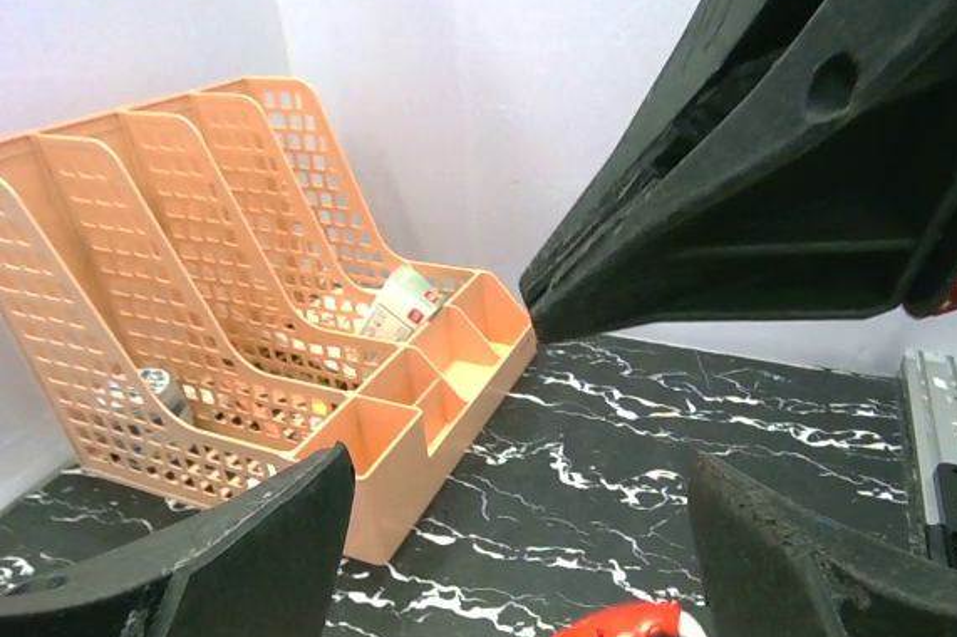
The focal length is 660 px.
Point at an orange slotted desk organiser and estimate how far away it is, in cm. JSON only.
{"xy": [232, 270], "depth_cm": 61.4}
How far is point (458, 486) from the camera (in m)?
0.557
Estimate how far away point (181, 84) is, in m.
0.668
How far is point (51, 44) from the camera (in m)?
0.552
